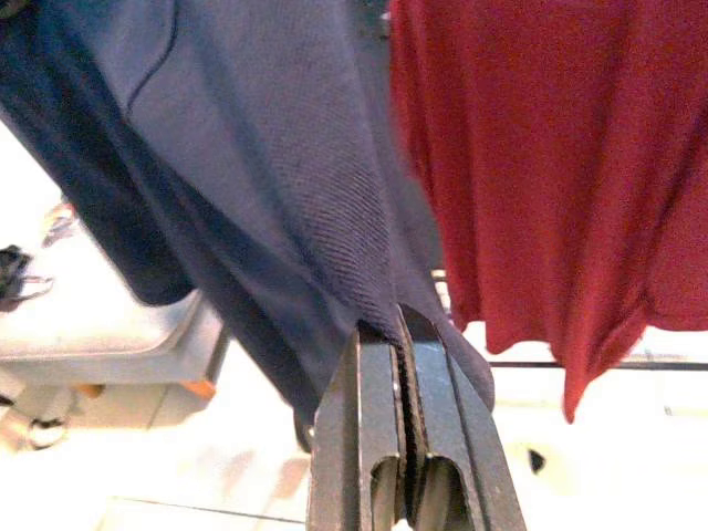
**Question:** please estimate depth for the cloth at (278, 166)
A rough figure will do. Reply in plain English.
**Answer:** The picture puts the cloth at (278, 166) at a depth of 0.09 metres.

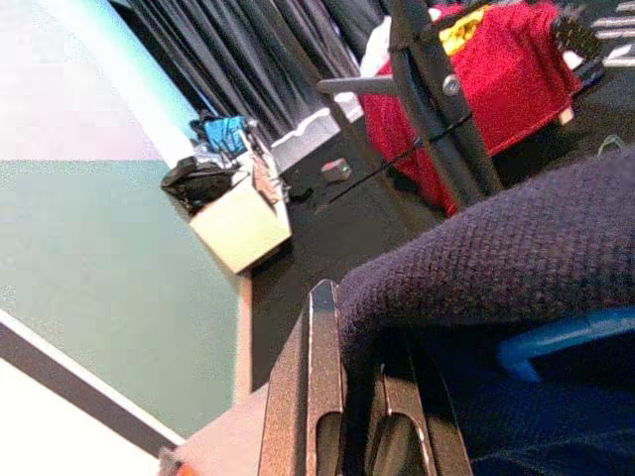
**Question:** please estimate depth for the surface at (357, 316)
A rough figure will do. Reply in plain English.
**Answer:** The picture puts the surface at (357, 316) at a depth of 0.07 metres.

